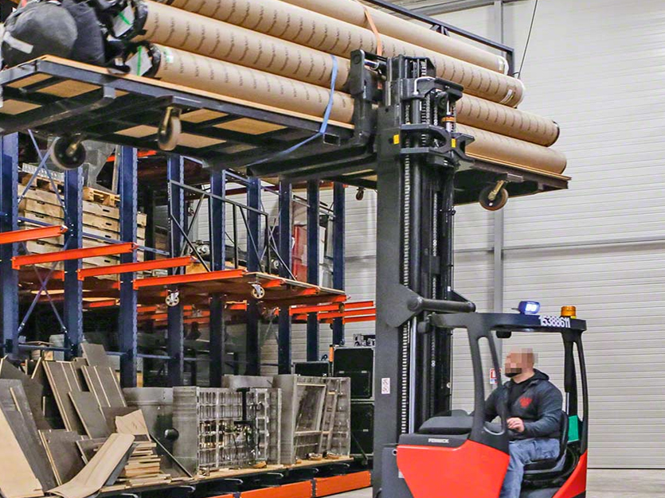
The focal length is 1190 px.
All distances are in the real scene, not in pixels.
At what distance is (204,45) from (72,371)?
6.05 meters

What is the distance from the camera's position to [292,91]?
8.18 m

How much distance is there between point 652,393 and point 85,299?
9686 millimetres

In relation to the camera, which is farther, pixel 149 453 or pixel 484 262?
pixel 484 262

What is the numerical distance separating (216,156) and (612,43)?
46.0 feet

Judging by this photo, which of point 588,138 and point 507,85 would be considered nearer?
point 507,85

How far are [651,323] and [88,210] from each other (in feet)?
34.6

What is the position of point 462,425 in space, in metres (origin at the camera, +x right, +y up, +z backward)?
(0.89, -1.21, -8.19)

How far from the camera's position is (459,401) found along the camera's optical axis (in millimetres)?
22148

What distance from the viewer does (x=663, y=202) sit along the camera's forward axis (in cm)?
2081

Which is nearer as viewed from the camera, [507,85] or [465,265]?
[507,85]

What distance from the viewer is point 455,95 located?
8.92 m

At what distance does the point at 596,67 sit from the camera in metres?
21.5

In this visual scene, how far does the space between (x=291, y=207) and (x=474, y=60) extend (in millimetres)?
9583

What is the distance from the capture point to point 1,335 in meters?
12.4

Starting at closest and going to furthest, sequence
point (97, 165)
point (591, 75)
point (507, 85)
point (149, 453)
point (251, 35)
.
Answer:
point (251, 35), point (507, 85), point (149, 453), point (97, 165), point (591, 75)

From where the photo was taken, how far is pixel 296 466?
15.4 m

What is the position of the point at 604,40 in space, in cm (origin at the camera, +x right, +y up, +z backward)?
(484, 370, -2147)

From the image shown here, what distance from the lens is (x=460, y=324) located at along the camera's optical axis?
26.9 feet

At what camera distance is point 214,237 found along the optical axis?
16.8 m

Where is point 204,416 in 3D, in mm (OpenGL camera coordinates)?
(-1467, -1916, -13522)

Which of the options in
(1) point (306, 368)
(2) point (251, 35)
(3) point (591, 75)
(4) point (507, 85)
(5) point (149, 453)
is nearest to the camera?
(2) point (251, 35)

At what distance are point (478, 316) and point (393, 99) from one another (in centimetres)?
181
